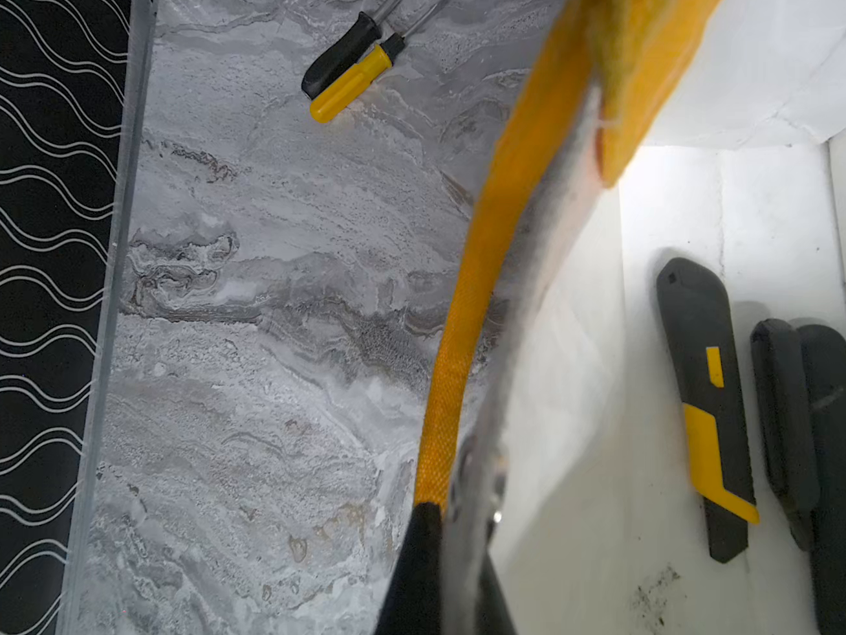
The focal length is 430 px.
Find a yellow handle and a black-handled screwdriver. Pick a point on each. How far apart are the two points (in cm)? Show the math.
Yellow handle: pixel (356, 80), depth ≈ 34.2 cm
Black-handled screwdriver: pixel (364, 32), depth ≈ 34.5 cm
Gap in the image plane ≈ 3.8 cm
Depth gap = 34.5 - 34.2 = 0.3 cm
Distance = sqrt(gap in the image plane^2 + depth gap^2) = sqrt(3.8^2 + 0.3^2) = 3.8 cm
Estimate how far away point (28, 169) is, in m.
0.368
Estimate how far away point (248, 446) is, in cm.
31.6
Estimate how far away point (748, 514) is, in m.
0.228
